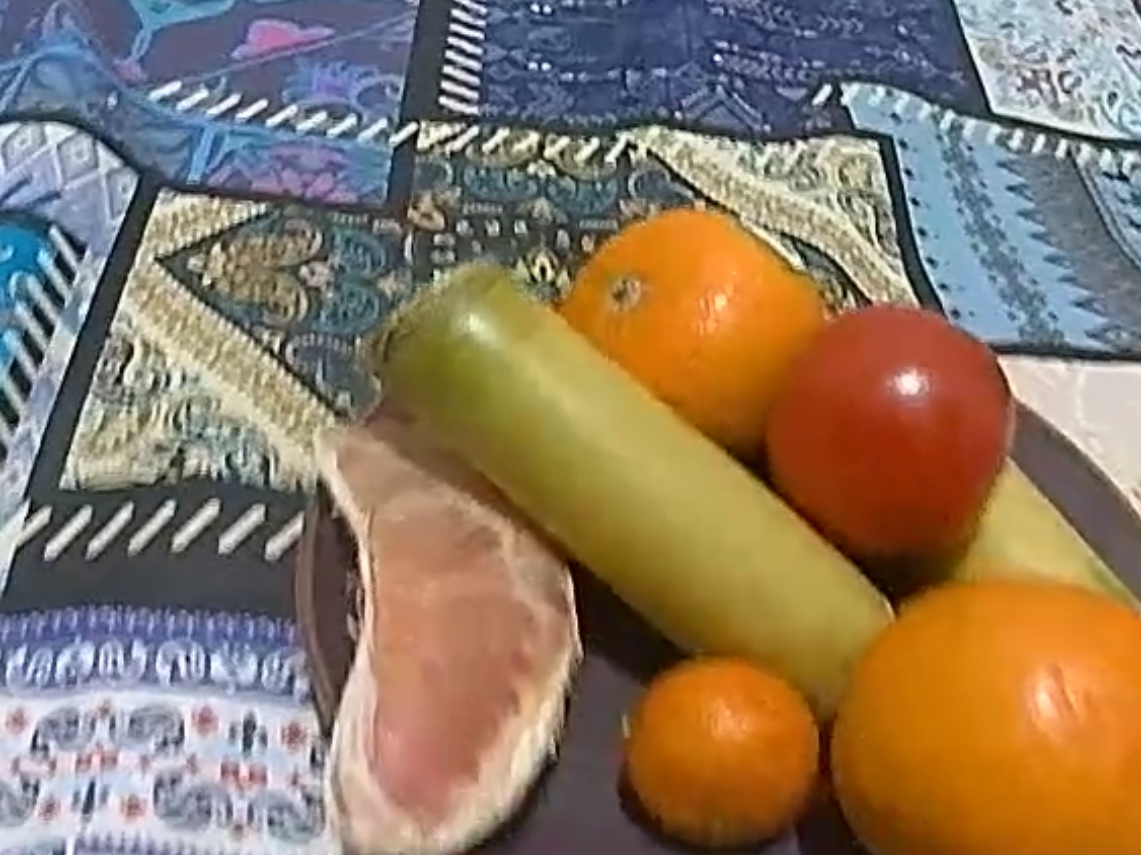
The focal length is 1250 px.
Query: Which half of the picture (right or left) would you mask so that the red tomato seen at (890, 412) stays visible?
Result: left
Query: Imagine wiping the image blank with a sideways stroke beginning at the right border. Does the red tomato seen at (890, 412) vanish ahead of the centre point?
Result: yes
